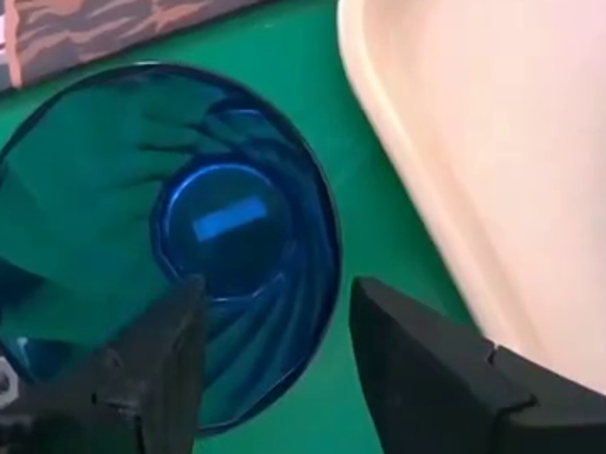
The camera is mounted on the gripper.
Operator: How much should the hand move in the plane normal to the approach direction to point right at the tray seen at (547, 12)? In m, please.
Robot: right 0.119 meters, up 0.053 meters
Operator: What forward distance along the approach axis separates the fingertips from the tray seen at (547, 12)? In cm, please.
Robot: 13.9 centimeters
